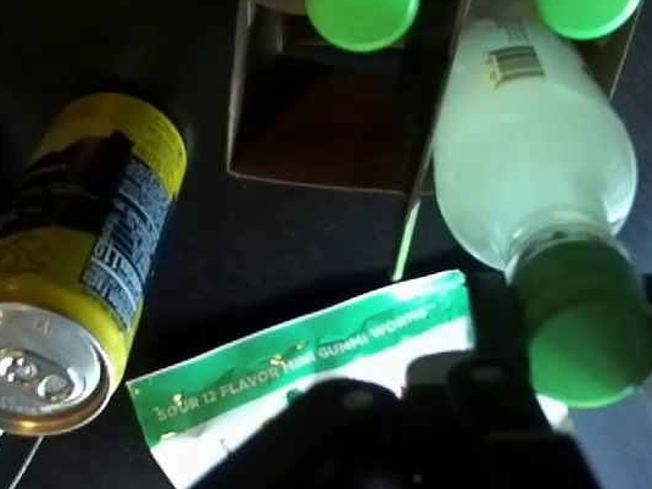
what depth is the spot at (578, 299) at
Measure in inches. It's about 5.9 in away.
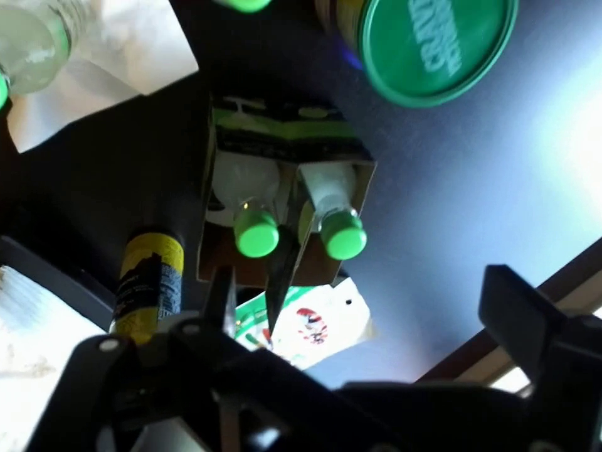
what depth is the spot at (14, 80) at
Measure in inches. It's about 8.9 in away.
